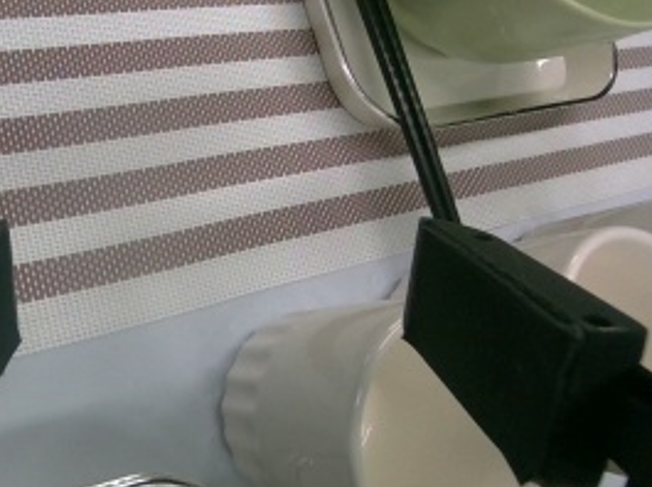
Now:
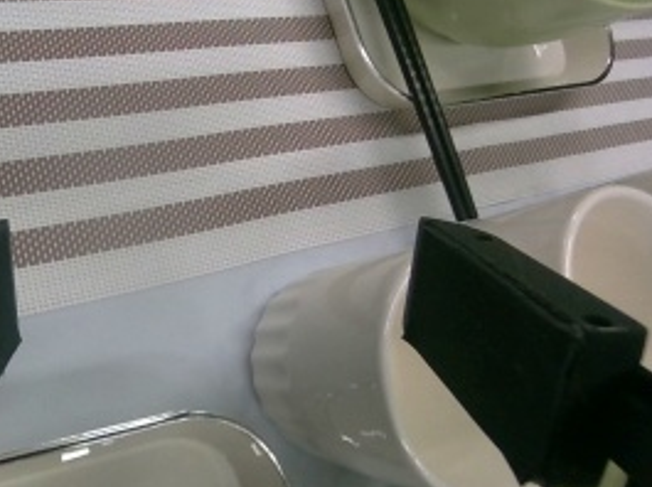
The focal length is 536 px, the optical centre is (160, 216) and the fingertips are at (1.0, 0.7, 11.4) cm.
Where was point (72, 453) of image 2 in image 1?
out of view
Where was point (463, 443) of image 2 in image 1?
out of view
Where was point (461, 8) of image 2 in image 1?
[453, 22]
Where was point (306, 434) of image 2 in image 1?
out of view
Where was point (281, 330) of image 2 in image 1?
[252, 383]
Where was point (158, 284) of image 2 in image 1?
[124, 328]
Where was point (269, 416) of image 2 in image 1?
[240, 471]
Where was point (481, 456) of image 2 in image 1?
out of view
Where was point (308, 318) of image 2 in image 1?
[281, 369]
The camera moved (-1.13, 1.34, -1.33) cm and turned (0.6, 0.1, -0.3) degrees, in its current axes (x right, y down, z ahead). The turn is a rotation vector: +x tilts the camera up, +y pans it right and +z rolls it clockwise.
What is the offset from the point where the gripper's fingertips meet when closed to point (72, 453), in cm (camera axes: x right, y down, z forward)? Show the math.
Match in image 1: out of view, so can't triangulate
Depth ≈ 15.1 cm
Right of the camera = (x − centre x) × depth ÷ focal length = (72 − 160) × 15.1 ÷ 536 = -2.5 cm
Down from the camera = (y − centre y) × depth ÷ focal length = (453 − 216) × 15.1 ÷ 536 = 6.7 cm
From the fingertips = (right, down, depth) − fingertips = (-2.5, 6.7, 15.1) − (1.0, 0.7, 11.4) = (-3.5, 6.0, 3.7) cm
Is that point where the fingertips would close? no
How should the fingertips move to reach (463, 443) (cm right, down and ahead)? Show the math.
Match in image 1: out of view, so can't triangulate
Depth ≈ 13.2 cm
Right of the camera = (x − centre x) × depth ÷ focal length = (463 − 160) × 13.2 ÷ 536 = 7.5 cm
Down from the camera = (y − centre y) × depth ÷ focal length = (443 − 216) × 13.2 ÷ 536 = 5.6 cm
From the fingertips = (right, down, depth) − fingertips = (7.5, 5.6, 13.2) − (1.0, 0.7, 11.4) = (6.5, 4.9, 1.8) cm
Is that point where the fingertips would close? no
